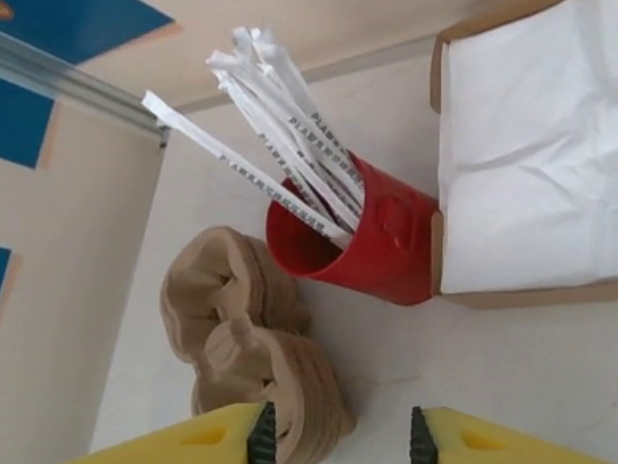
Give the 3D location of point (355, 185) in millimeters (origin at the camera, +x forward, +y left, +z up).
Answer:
(424, -32, 31)

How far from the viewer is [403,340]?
49.2 cm

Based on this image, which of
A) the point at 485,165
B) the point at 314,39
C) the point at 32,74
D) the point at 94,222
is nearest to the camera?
the point at 485,165

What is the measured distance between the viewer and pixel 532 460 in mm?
73

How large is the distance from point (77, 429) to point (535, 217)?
0.716m

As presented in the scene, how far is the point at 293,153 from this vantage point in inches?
16.50

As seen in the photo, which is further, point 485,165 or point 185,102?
point 185,102

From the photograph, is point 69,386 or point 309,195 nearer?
point 309,195

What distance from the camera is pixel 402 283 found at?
45.5 centimetres

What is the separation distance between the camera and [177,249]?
76.5cm

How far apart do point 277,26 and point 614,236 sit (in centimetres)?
39.6

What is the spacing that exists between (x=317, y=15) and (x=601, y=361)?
0.388 metres

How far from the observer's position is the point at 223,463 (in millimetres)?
73

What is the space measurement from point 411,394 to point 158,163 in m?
0.593

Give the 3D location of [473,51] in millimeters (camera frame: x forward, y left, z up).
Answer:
(456, -123, 134)

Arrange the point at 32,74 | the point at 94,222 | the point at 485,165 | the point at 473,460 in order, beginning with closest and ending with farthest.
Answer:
the point at 473,460, the point at 485,165, the point at 32,74, the point at 94,222

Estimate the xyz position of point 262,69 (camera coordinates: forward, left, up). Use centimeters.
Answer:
(37.6, 2.8, 9.8)

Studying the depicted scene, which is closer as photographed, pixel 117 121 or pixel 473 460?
pixel 473 460

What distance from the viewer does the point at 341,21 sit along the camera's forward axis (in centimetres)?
58.3

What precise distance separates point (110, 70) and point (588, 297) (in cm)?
66.6

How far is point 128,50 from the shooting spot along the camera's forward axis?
745 millimetres

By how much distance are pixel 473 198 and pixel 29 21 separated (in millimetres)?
571

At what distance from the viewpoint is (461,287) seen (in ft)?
1.317
